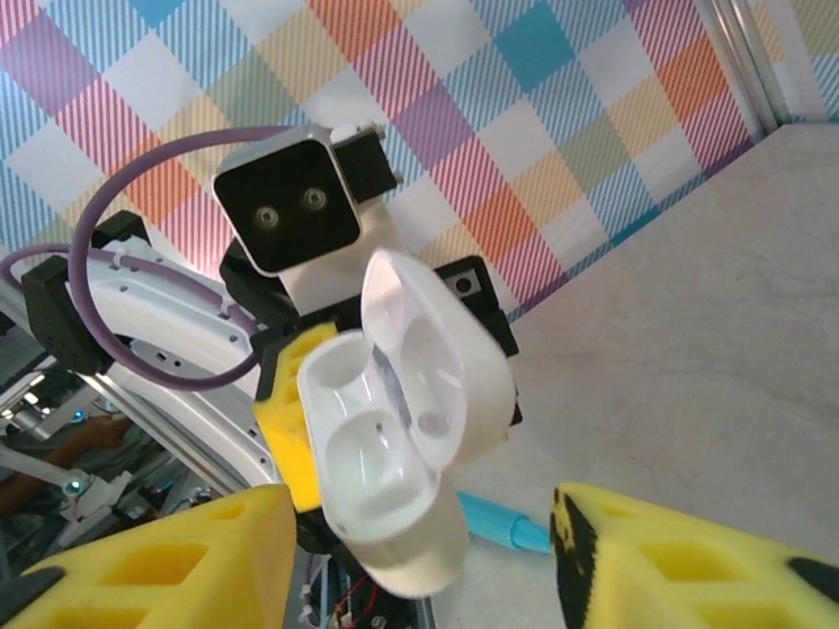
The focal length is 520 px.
I need the distance between the fingertips and the white charging case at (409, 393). Roughly is fine. -> About 0.02 metres
